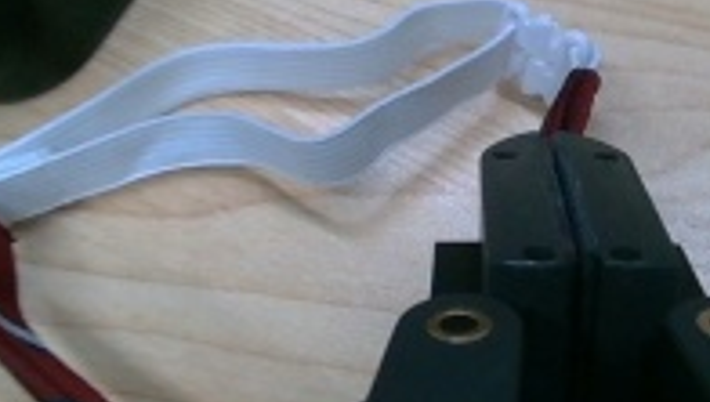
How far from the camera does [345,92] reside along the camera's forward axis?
0.152 m

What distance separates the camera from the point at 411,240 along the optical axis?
136 millimetres

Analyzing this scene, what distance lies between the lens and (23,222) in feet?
0.505

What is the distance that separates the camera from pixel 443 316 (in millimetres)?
74

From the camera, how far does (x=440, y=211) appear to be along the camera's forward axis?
136 mm

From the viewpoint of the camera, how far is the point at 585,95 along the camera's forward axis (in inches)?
5.07

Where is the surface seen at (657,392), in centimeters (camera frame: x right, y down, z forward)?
(2.9, 1.9, 7.3)

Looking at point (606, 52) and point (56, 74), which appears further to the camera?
point (56, 74)

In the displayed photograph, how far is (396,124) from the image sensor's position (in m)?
0.143

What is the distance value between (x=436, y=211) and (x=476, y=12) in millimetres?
39

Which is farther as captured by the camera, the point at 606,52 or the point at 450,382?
the point at 606,52

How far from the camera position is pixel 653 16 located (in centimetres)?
14.4

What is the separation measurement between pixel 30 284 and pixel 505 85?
9.1 cm

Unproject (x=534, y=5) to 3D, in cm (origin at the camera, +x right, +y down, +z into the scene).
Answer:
(3.5, -3.9, 15.1)

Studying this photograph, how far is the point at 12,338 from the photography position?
0.127 m

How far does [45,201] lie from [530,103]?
0.287 ft

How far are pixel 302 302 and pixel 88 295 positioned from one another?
0.038m

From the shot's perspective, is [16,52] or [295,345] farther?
[16,52]

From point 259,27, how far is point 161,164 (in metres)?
0.035

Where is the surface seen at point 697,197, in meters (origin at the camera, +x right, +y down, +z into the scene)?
(0.058, -0.001, 0.127)

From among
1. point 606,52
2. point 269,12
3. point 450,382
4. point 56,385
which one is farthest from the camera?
point 269,12

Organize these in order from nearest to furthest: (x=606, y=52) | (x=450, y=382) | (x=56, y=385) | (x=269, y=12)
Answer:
1. (x=450, y=382)
2. (x=56, y=385)
3. (x=606, y=52)
4. (x=269, y=12)

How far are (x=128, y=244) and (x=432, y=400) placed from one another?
96mm
